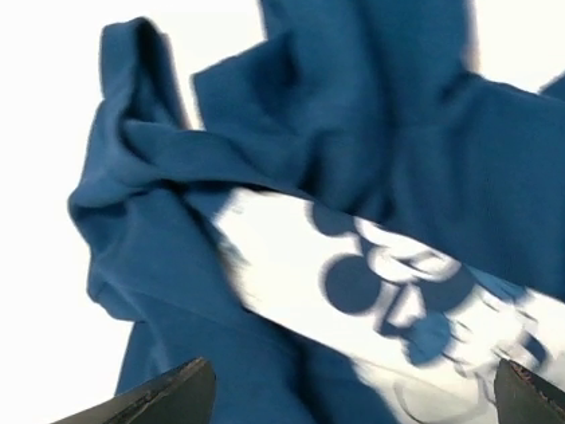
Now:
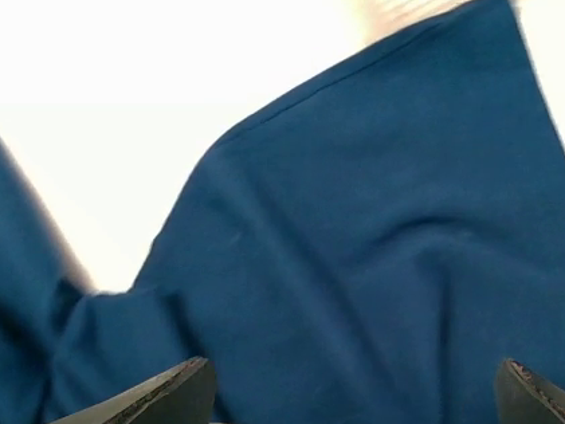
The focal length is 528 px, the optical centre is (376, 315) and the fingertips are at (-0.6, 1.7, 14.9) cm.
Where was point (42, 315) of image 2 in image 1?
[428, 80]
